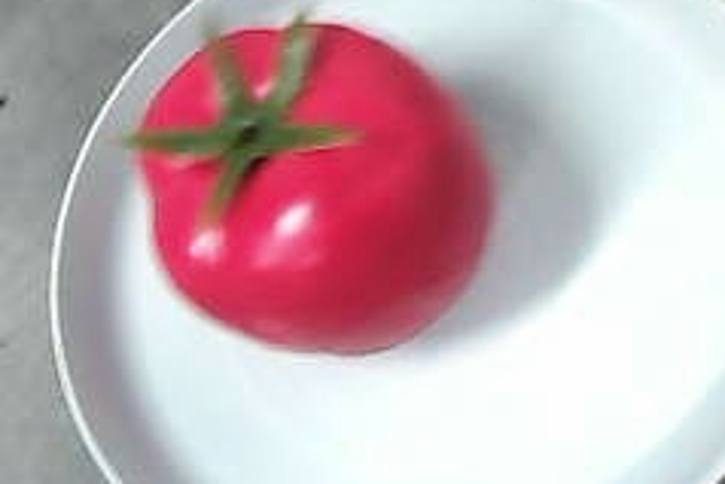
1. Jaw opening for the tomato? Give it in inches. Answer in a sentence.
In reality, the tomato is 3.0 inches wide.
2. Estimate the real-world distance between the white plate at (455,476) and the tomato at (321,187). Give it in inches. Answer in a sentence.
The real-world distance between the white plate at (455,476) and the tomato at (321,187) is approximately 3.2 inches.
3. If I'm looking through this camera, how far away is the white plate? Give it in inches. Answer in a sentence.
The white plate has a depth from the camera of 12.7 inches.
